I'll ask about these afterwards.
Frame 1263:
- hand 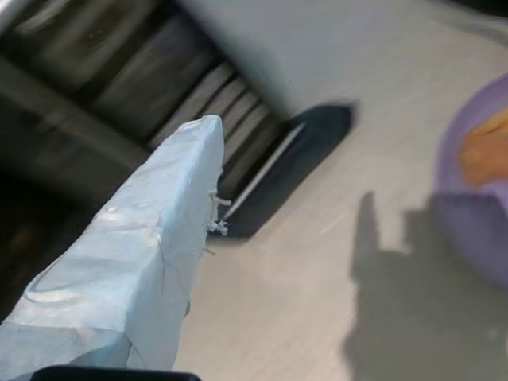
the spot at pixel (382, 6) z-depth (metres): 0.496
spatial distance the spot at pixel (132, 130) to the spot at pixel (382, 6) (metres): 0.298
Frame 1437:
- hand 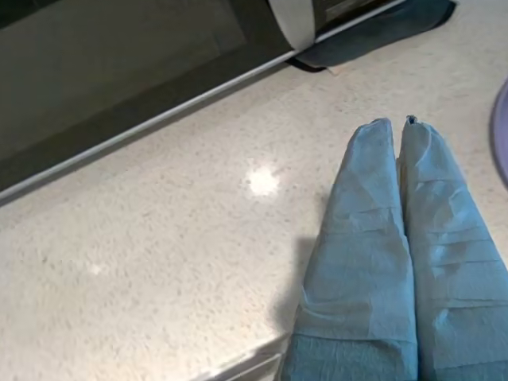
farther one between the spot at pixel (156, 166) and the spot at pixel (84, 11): spot at pixel (156, 166)
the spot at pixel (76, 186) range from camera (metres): 0.536
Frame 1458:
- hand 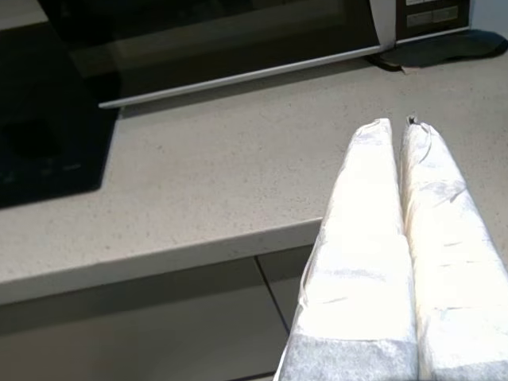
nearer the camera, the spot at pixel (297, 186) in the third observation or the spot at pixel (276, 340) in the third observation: spot at pixel (297, 186) in the third observation
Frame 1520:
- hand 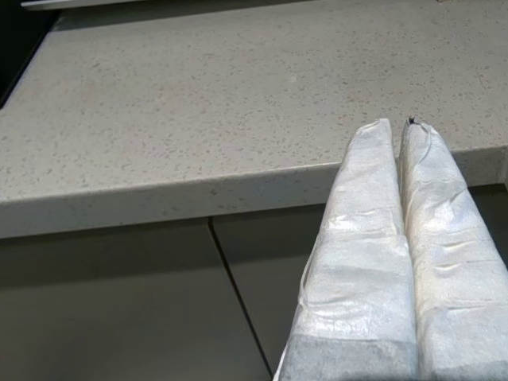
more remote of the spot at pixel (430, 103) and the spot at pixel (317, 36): spot at pixel (317, 36)
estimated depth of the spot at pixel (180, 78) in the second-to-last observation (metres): 0.660
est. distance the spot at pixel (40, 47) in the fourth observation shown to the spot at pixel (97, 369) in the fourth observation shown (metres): 0.321
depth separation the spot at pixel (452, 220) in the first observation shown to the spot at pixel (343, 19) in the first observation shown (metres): 0.121
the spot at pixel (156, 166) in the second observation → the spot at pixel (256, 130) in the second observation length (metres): 0.103
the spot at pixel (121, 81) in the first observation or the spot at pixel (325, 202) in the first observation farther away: spot at pixel (325, 202) in the first observation
